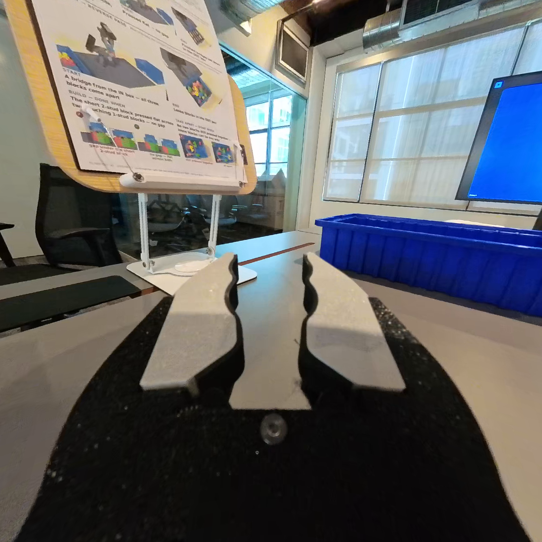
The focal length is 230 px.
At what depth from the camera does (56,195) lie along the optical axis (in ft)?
4.169

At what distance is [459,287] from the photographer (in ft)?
1.272

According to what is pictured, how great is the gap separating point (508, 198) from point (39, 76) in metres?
2.964

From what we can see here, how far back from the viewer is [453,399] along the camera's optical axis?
0.059 meters

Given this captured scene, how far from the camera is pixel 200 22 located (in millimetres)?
417

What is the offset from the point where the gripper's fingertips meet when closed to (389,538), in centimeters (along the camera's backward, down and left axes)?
(10.7, 5.2, -1.9)

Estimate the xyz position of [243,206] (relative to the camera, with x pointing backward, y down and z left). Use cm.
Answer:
(-390.8, -110.4, 47.3)

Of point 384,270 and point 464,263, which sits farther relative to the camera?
point 384,270

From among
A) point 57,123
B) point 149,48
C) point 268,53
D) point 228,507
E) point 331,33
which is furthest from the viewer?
point 331,33

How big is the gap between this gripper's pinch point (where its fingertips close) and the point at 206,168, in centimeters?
33.4

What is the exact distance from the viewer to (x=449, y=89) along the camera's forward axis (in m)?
3.083

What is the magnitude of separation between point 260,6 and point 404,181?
2884 millimetres

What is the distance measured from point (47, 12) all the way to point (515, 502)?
58.4cm

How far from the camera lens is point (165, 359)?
0.224ft

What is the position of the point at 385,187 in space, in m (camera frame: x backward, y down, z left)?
(-3.797, -1.393, -1.911)

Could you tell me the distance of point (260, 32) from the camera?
2.842 metres

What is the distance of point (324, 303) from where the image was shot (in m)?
0.090

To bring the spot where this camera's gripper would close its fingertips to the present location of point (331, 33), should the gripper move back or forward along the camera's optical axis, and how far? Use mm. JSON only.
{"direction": "forward", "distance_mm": 3197}

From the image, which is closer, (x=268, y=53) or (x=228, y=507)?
(x=228, y=507)

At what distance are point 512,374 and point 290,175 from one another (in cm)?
451.8

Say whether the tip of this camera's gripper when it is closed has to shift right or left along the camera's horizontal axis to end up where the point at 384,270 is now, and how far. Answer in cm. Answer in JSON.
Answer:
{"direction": "right", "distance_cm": 22.6}

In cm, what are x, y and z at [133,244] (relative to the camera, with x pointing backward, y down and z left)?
(-329.2, -37.8, 198.8)

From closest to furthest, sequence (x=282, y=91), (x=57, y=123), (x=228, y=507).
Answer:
(x=228, y=507)
(x=57, y=123)
(x=282, y=91)

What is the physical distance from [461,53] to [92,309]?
15.537 ft

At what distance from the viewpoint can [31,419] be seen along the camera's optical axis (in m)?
0.161

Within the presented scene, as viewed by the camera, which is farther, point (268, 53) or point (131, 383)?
point (268, 53)

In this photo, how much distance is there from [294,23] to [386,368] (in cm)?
471.7
